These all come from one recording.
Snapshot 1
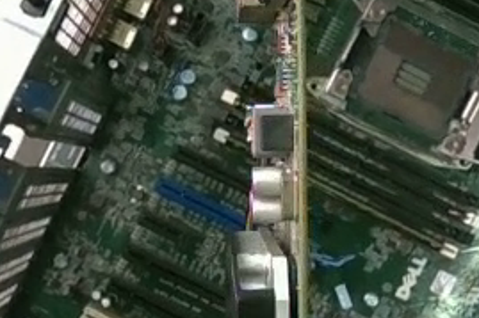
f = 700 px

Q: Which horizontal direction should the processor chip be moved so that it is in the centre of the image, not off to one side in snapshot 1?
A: left
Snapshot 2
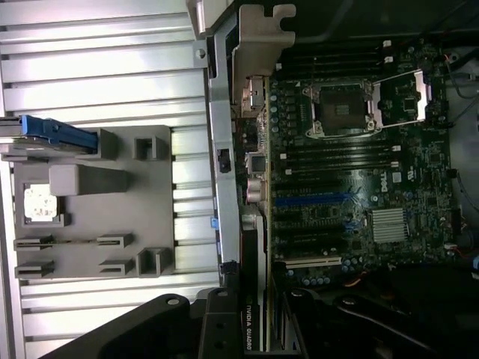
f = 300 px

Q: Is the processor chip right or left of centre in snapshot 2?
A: left
